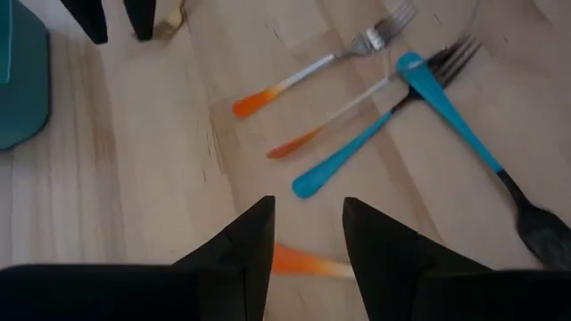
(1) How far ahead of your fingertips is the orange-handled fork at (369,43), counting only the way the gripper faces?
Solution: 17.2 centimetres
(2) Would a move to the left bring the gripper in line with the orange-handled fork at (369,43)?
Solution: nope
